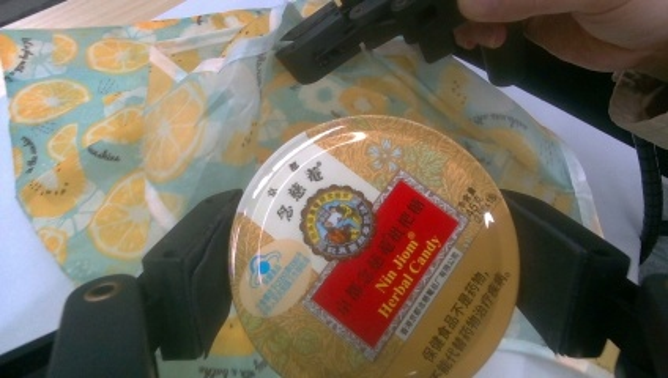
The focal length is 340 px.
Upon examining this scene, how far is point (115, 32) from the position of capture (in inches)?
12.41

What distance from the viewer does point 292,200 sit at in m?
0.076

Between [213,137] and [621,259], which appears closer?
[621,259]

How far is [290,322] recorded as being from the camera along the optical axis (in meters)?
0.074

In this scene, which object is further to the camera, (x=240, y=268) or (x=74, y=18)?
(x=74, y=18)

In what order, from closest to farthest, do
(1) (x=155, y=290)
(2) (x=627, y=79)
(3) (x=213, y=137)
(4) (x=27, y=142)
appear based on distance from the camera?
(1) (x=155, y=290) → (3) (x=213, y=137) → (2) (x=627, y=79) → (4) (x=27, y=142)

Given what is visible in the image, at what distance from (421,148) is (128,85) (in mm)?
289

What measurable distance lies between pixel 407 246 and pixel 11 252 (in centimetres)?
25.6

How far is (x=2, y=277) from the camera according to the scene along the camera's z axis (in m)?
0.203

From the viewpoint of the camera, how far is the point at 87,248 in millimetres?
216

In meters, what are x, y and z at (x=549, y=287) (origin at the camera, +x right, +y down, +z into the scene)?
(0.047, 0.021, 0.074)

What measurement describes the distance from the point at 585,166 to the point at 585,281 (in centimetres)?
33.5

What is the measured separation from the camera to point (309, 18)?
0.175 meters

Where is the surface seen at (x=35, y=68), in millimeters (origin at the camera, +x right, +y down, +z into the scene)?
(-241, -98, 274)

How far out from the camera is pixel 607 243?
7.0 centimetres

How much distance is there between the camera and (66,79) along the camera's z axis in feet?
0.900

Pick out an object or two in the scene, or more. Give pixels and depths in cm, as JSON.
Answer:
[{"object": "round gold candy tin", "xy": [371, 237], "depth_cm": 7.5}]

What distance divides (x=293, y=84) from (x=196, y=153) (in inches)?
2.56
